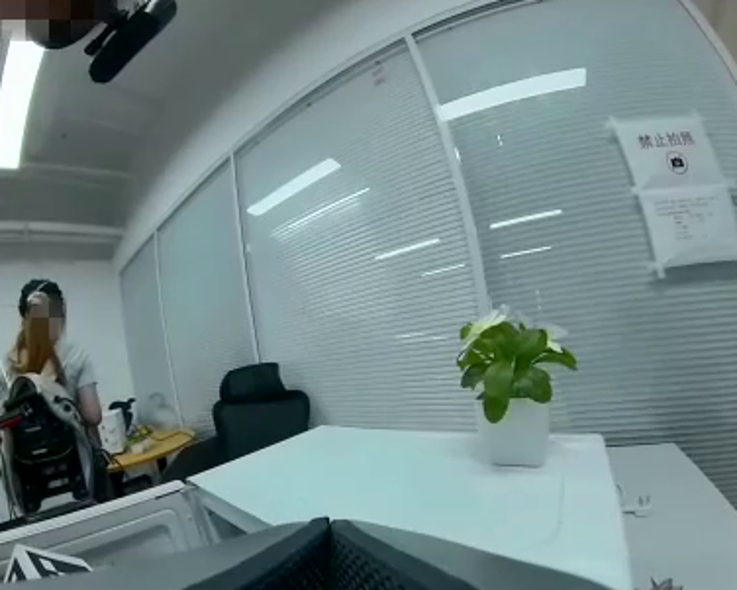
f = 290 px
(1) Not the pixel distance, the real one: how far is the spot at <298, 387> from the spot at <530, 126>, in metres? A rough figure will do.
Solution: 1.43 m
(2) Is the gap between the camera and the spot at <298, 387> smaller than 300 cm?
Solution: yes
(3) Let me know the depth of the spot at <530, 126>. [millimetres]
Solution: 964 mm
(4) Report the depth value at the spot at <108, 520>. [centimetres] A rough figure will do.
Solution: 20 cm
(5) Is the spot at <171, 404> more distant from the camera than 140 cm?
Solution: yes
